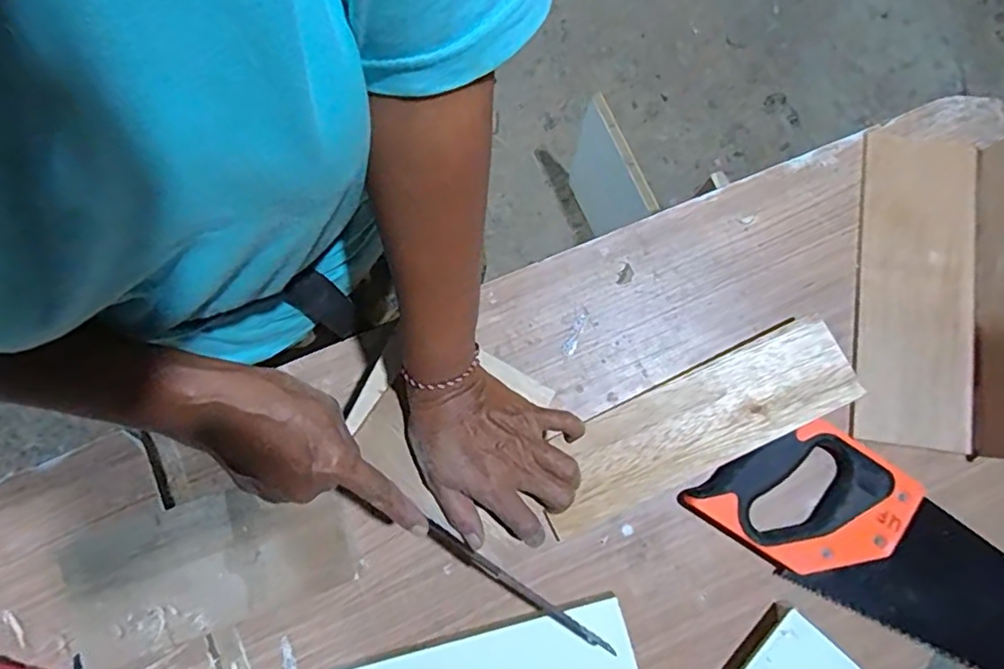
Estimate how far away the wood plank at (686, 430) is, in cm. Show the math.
Opposite edges: (548, 518), (852, 368)
True size ~ 26.4 cm
Size in the image = sqrt((852 - 548)**2 + (518 - 368)**2) = 339 px
Focal length ~ 610 px
Distance from the camera = focal length * true size / size in the image = 610 * 26.4 / 339 = 47.5 cm
